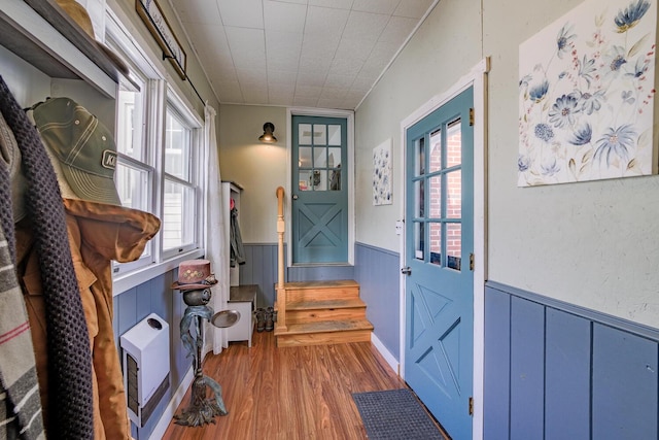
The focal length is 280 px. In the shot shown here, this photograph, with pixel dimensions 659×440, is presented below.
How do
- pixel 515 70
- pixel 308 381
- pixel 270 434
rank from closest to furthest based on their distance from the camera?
pixel 515 70 → pixel 270 434 → pixel 308 381

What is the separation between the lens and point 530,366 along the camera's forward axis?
1133 mm

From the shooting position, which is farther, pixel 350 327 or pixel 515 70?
pixel 350 327

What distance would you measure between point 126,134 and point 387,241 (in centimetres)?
206

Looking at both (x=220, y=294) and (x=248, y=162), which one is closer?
(x=220, y=294)

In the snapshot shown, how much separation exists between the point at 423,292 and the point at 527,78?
1.36 metres

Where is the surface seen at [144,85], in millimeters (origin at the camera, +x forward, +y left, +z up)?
(1675, 1099, 802)

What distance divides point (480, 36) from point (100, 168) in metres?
1.71

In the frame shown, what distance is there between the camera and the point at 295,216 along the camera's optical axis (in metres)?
3.65

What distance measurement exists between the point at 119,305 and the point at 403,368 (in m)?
1.98

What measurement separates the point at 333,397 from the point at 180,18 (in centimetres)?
285

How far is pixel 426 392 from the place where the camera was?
1893mm

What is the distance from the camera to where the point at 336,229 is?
147 inches

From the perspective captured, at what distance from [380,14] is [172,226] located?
2163 millimetres

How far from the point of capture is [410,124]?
2.14 metres

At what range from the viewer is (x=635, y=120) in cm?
80

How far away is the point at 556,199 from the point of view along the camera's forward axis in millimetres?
1048

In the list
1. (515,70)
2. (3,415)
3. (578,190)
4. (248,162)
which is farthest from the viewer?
(248,162)

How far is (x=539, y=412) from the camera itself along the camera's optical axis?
1.10 m

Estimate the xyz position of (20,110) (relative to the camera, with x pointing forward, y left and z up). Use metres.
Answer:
(0.43, 0.47, 0.17)

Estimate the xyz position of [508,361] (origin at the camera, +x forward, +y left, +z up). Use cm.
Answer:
(125, -79, -63)

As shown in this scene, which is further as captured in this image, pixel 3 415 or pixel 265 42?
pixel 265 42

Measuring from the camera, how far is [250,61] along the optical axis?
2.51 m
